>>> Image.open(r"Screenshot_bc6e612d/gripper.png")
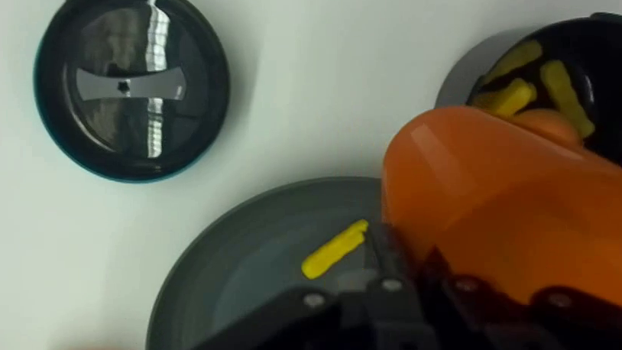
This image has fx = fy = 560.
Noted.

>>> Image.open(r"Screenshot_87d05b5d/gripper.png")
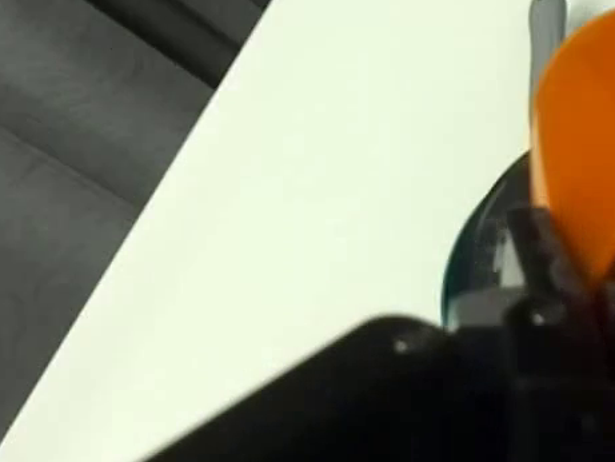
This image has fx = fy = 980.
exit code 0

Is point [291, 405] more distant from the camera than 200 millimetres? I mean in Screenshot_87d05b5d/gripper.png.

no

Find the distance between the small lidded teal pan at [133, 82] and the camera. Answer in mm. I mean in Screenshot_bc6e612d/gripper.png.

Relative to the camera, the small lidded teal pan at [133, 82] sits at a depth of 323 millimetres.

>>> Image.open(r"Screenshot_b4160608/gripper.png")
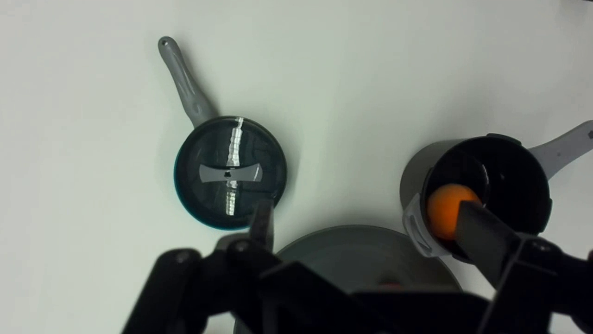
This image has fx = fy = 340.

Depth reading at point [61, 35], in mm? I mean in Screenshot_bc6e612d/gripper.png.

Relative to the camera, point [61, 35] sits at a depth of 320 millimetres.

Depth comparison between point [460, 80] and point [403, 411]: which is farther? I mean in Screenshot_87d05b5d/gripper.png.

Ranking point [460, 80] and point [403, 411] by depth, the farther comes out as point [460, 80].

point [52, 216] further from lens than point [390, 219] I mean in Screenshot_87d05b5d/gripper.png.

yes

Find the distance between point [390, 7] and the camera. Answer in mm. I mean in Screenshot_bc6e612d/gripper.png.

Point [390, 7] lies at roughly 347 millimetres from the camera.

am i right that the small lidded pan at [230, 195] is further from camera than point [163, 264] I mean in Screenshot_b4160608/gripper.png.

yes

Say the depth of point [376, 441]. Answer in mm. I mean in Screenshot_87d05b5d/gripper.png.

Looking through the camera, point [376, 441] is about 113 millimetres away.

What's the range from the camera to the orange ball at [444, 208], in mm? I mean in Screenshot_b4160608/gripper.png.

From where the picture was taken, the orange ball at [444, 208] is about 332 millimetres away.

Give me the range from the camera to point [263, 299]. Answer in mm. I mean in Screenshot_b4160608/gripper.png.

The depth of point [263, 299] is 96 millimetres.

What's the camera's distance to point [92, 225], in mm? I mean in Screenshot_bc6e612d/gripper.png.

Looking through the camera, point [92, 225] is about 372 millimetres away.

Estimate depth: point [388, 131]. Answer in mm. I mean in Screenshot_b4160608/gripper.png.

The picture puts point [388, 131] at a depth of 378 millimetres.

